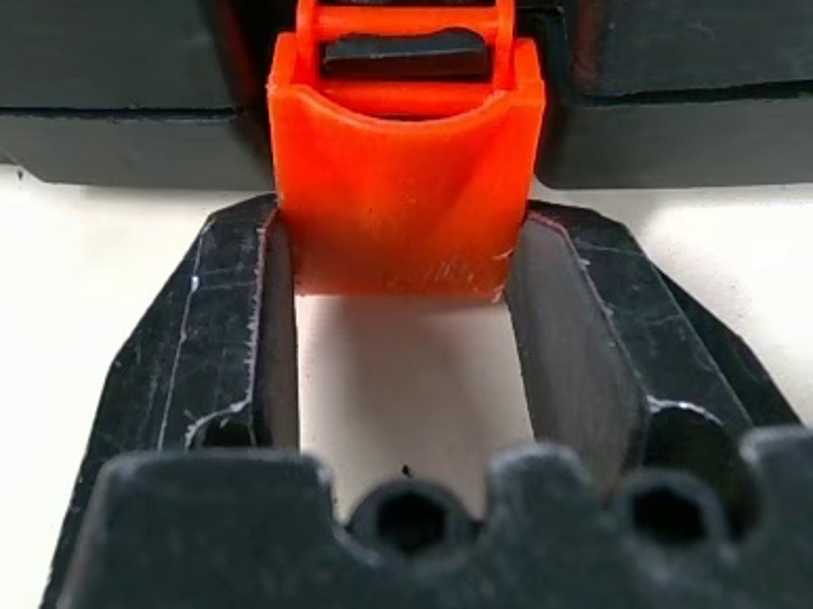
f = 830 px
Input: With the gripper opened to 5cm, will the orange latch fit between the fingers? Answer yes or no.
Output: Yes
